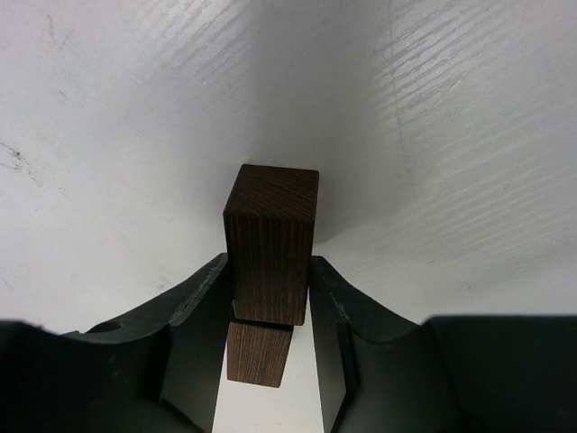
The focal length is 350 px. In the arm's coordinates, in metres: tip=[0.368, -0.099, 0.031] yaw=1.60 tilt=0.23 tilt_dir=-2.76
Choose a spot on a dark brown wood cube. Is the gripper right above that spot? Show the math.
Dark brown wood cube: at (271, 205)
Going straight down, the gripper lands at: (271, 262)
Error right in the image ≈ 0.002 m
Error up in the image ≈ 0.037 m
Image right, in the arm's axes = (cos(yaw), sin(yaw)) = (cos(1.60), sin(1.60)) = (-0.029, 1.000)
Image up, in the arm's axes = (-sin(yaw), cos(yaw)) = (-1.000, -0.029)
Move = error right × image right + error up × image up = 0.002 × (-0.029, 1.000) + 0.037 × (-1.000, -0.029) = (-0.037, 0.001) m
New position = tip + move = (0.368, -0.099) + (-0.037, 0.001) = (0.331, -0.098) m
Distance to move = √((-0.037)² + 0.001²) = 0.037 m
Lined up (within 0.02 m)? 0.037 ≥ 0.02, so no
